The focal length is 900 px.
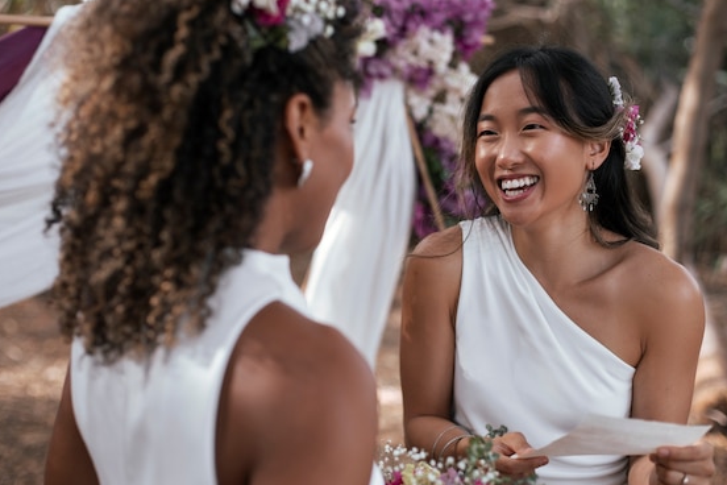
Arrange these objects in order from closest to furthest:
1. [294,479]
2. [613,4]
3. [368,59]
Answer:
[294,479]
[368,59]
[613,4]

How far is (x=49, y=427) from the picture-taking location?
5.58m

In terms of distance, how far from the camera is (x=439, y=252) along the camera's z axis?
7.77 ft

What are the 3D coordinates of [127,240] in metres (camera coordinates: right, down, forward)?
(-0.32, 0.00, 1.21)

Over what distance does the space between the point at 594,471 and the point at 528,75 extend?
38.7 inches

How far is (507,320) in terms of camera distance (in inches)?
91.4

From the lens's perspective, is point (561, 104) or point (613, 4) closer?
point (561, 104)

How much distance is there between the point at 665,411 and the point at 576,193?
58 centimetres

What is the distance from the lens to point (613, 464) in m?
2.23

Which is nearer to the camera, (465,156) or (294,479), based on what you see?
(294,479)

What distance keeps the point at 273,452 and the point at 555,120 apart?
1.31 m

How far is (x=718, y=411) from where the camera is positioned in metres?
5.15

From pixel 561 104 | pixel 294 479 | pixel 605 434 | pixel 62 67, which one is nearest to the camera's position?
pixel 294 479

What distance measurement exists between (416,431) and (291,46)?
1268 mm

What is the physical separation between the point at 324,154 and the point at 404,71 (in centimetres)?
312

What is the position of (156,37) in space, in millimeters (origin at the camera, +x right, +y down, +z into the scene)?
(-274, -271, 1191)

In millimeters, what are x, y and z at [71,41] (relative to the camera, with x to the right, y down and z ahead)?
(-430, -296, 1328)

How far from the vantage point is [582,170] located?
2.27 metres

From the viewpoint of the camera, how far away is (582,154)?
2257 mm

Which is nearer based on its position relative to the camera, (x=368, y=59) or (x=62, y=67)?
(x=62, y=67)

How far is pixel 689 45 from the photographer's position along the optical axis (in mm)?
11041

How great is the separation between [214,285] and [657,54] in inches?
422

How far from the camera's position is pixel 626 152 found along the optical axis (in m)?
2.41
